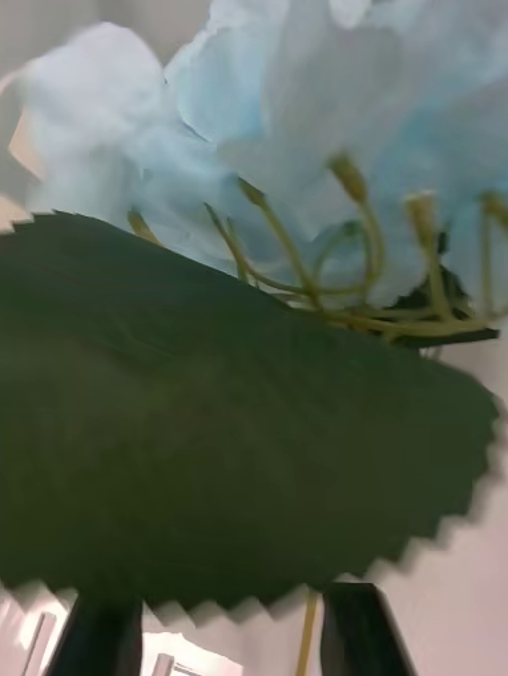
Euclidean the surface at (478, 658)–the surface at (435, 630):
1.8 cm
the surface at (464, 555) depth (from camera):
19.7 cm
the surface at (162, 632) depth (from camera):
19.5 cm
